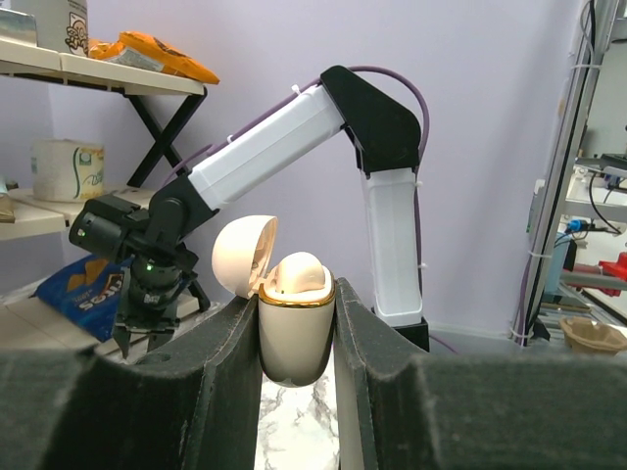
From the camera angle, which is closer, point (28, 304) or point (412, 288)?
point (412, 288)

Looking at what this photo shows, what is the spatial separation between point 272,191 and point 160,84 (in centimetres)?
29.4

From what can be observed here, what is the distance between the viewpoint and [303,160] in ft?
2.525

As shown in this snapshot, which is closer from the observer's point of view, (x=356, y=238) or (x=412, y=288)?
(x=412, y=288)

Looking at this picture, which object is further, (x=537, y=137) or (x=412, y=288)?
(x=537, y=137)

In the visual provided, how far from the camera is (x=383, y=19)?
0.681 meters

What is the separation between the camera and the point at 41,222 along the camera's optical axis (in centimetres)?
47.8

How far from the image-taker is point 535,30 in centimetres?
65.3

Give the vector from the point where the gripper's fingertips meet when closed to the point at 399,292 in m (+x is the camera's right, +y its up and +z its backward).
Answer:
(0.109, -0.046, -0.323)

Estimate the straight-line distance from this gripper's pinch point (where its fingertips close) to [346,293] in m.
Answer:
0.026

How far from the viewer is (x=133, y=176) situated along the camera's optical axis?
0.784 metres

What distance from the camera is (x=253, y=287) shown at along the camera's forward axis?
0.118 meters

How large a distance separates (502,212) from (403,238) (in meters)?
0.382

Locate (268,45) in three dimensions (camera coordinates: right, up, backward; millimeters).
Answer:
(-89, 367, -721)

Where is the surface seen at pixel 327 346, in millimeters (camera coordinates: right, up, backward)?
(3, -23, -83)

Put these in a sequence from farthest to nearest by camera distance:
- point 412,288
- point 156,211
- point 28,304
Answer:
point 28,304, point 412,288, point 156,211

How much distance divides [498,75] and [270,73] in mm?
416

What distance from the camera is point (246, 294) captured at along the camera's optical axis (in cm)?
11.5

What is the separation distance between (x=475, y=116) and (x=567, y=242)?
58.6 centimetres

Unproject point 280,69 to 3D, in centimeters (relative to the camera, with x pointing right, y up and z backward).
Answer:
(-6.8, 32.5, -72.9)

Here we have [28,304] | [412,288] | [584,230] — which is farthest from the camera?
[584,230]

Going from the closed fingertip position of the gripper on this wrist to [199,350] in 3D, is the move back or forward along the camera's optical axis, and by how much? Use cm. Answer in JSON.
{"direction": "back", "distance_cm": 7.2}

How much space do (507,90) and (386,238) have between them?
1.430ft

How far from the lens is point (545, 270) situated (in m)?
0.720

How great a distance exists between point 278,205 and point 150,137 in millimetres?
295

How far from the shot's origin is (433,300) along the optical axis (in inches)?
31.50

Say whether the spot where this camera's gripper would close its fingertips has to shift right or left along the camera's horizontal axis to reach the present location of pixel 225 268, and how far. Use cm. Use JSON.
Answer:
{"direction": "left", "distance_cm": 2.0}
